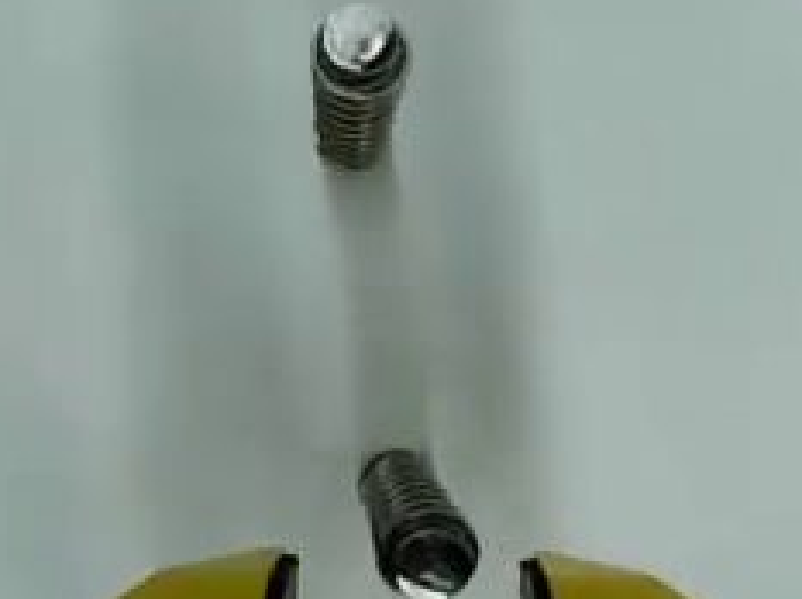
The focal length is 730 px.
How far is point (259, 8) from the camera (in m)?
0.162
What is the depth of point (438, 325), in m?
0.157
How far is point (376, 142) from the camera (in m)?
0.145
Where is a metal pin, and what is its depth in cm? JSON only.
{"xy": [359, 56], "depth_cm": 10.2}
